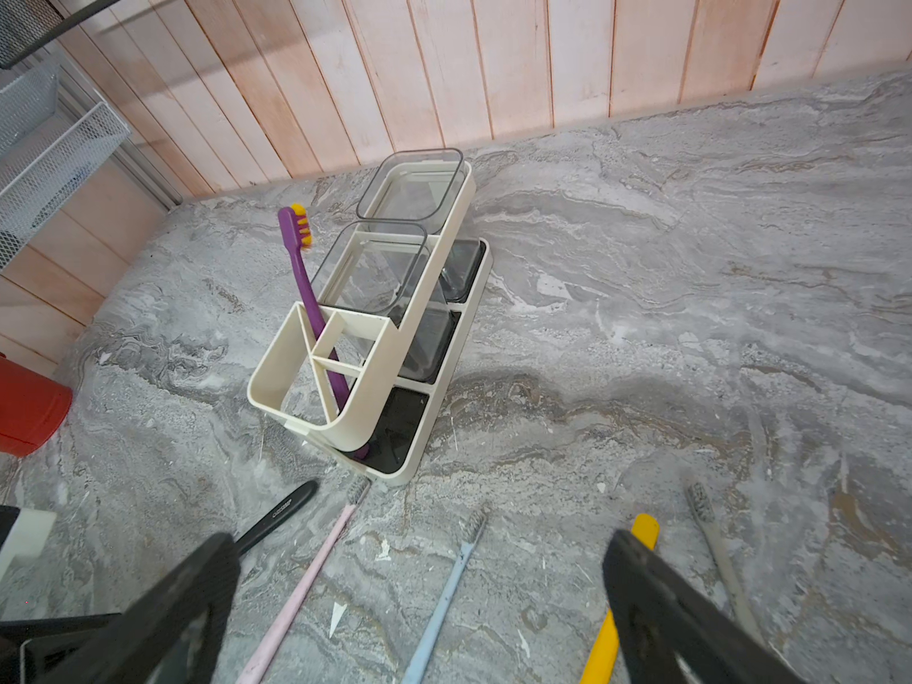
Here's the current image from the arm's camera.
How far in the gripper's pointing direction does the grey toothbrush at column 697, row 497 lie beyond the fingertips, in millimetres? 100 mm forward.
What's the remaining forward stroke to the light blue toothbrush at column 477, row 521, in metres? Roughly 0.117 m ahead of the tips.
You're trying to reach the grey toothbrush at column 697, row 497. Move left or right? Easy: right.
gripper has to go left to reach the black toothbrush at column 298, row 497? yes
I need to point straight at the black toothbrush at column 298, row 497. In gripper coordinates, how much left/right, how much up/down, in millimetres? To line the gripper up with the black toothbrush at column 298, row 497 in its own frame, it should move 107 mm left and 169 mm down.
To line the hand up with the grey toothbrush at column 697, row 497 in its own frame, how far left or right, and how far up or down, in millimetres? In the gripper's frame, pointing the fingers straight at the grey toothbrush at column 697, row 497 calls for a shift of 160 mm right and 90 mm down.
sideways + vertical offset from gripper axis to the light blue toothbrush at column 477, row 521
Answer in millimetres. Move the gripper 35 mm right and 131 mm down.
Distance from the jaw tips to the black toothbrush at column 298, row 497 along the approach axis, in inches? 6.7 in ahead.
